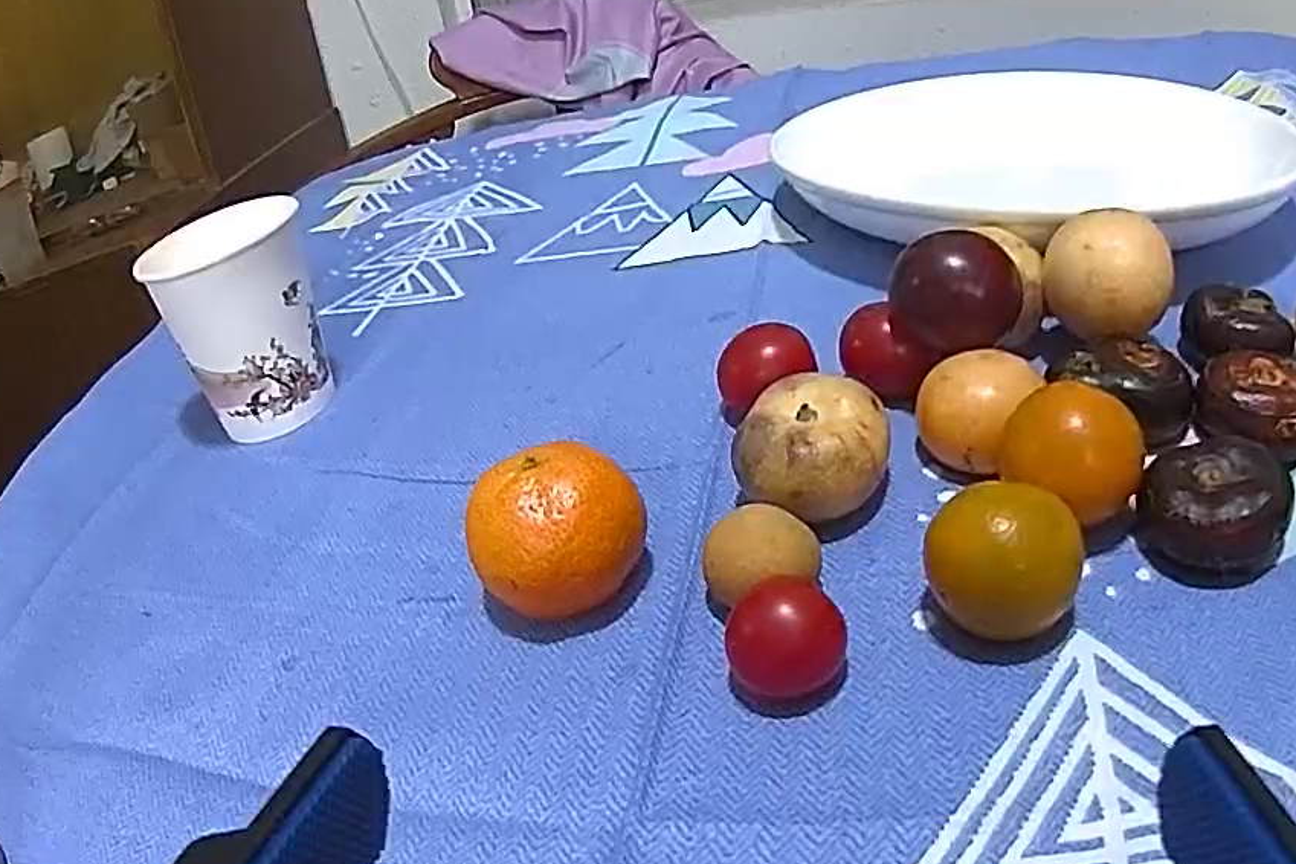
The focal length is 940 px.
Putting the paper cup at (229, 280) into the spot the small orange at (551, 521) currently occupies means moving it which way in the image, left or right?
A. right B. left
A
Would a gripper nudging the paper cup straight to the image's closest side edge push it right or left?
A. right B. left
B
